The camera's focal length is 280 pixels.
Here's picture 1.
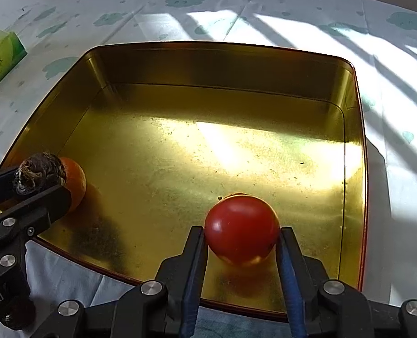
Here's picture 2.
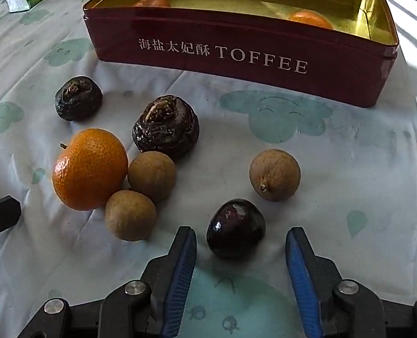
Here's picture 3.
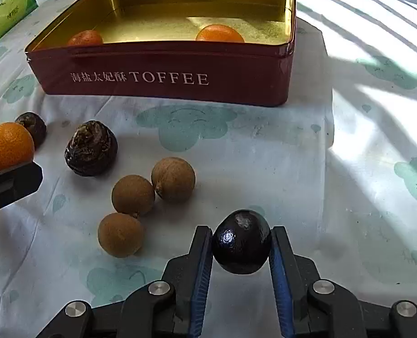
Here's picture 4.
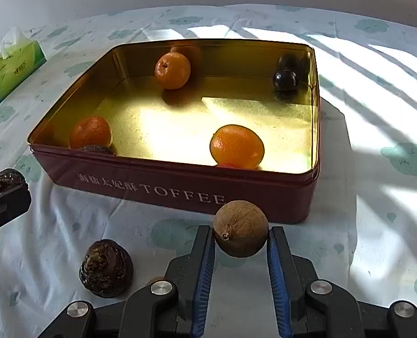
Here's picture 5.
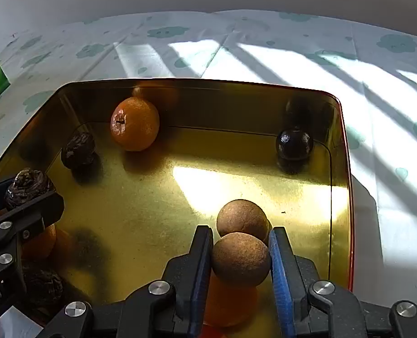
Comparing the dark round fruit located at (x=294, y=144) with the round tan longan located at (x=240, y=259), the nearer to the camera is the round tan longan.
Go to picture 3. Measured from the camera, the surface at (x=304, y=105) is eight inches away.
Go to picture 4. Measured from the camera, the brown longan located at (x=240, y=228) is four inches away.
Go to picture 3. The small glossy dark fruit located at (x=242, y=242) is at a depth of four inches.
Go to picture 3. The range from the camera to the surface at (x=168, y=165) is six inches.
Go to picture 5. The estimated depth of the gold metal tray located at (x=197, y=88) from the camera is eight inches.
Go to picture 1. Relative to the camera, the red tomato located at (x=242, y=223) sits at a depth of four inches.
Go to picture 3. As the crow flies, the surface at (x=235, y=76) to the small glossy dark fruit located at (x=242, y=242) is five inches.
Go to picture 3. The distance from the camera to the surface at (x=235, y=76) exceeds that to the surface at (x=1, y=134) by two inches.
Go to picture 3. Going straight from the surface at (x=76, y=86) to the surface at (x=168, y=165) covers five inches.
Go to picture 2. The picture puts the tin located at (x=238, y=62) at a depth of seven inches.
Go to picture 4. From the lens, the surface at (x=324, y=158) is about eight inches away.
